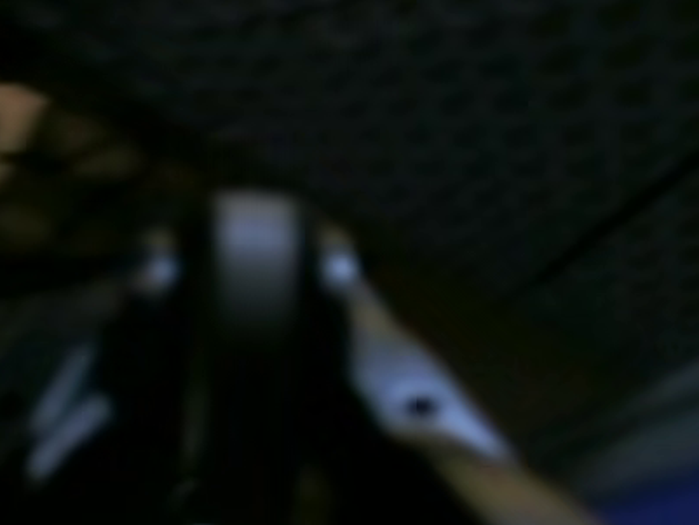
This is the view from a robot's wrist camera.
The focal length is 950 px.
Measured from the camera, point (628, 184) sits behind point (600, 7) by 61 millimeters.
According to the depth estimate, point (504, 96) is 416 millimeters from the camera.
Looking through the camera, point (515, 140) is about 432 millimeters away.
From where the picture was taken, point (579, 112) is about 411 millimeters away.
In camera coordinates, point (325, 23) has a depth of 412 millimeters.
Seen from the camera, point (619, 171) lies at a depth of 429 millimeters.
